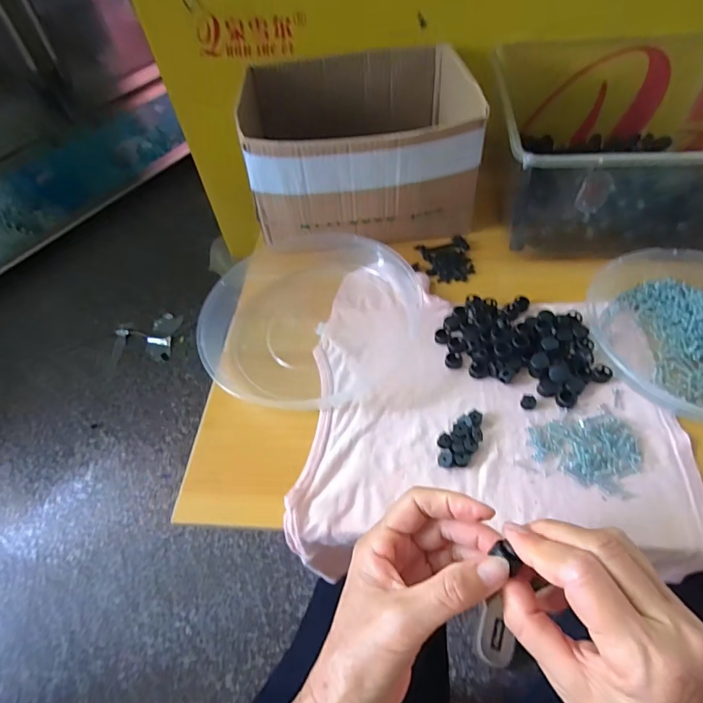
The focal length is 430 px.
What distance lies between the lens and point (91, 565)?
84.8cm

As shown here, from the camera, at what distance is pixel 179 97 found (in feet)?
2.15

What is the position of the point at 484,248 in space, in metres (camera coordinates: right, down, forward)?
(0.166, -0.129, 0.535)

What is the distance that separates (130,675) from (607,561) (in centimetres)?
86.7

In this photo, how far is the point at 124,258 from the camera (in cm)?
131.8

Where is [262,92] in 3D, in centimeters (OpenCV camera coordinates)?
(-12.0, -35.1, 57.9)

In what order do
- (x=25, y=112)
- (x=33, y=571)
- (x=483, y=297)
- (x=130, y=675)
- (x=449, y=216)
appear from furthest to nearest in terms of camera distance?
(x=25, y=112) > (x=33, y=571) > (x=130, y=675) > (x=449, y=216) > (x=483, y=297)

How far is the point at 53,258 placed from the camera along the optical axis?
1.36 m

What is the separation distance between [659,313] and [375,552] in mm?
394

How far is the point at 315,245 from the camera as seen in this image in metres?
0.55

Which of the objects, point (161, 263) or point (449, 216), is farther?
point (161, 263)

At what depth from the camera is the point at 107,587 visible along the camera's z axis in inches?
32.34

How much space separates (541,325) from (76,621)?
0.94 m

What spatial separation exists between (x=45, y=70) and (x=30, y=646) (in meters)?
1.36

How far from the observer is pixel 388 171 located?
459 millimetres

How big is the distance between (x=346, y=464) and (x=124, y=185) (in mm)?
1469

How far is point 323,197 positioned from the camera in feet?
1.59

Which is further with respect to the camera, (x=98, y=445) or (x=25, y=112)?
(x=25, y=112)

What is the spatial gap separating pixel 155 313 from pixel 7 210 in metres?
0.52

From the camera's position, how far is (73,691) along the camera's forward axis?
731mm

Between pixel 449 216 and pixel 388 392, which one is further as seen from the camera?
pixel 449 216

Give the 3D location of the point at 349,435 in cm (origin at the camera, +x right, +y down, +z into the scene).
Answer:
(-0.2, 7.8, 39.9)

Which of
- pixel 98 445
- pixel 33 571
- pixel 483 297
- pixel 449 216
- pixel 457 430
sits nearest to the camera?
pixel 457 430
